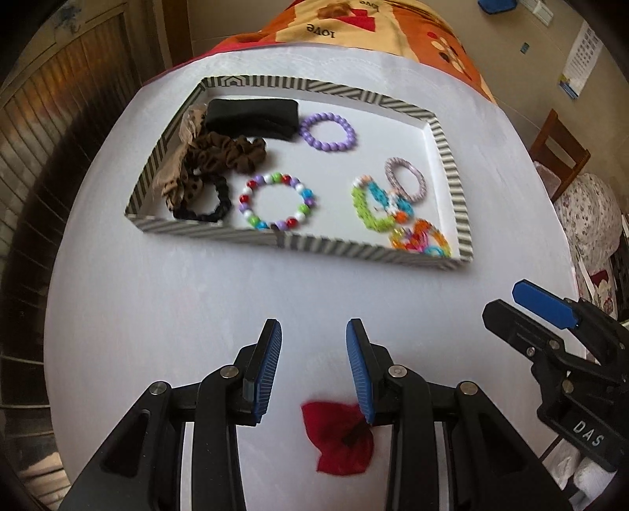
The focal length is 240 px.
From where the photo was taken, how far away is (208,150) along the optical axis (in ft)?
0.730

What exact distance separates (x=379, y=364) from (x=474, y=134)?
46.1cm

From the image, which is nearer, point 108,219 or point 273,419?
point 273,419

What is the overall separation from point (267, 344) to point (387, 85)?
0.394 metres

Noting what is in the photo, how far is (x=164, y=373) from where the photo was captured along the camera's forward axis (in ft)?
0.525

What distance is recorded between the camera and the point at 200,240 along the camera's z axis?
0.671 feet

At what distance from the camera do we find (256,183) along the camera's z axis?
226 millimetres

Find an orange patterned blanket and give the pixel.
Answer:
[393,26]

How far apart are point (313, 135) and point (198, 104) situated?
0.548 ft

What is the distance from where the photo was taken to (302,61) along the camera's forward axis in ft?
0.922

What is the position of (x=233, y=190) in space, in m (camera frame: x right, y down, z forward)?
(-0.081, -0.073, 0.225)

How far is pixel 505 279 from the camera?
0.794 ft

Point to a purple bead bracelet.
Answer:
(328, 132)

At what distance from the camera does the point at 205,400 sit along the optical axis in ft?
0.204

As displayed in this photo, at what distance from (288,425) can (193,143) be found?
0.907 ft

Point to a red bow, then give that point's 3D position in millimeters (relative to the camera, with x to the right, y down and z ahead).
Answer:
(339, 440), at (19, 135, 147)

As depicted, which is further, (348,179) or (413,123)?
(413,123)

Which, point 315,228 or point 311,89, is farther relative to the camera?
point 311,89

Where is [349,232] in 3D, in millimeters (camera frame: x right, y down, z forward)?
(33, -29, 227)

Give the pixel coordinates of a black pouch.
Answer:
[251, 113]

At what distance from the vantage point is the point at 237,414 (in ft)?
0.213

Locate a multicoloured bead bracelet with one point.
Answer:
(276, 201)

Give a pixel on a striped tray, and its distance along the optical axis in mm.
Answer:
(354, 247), 192 mm
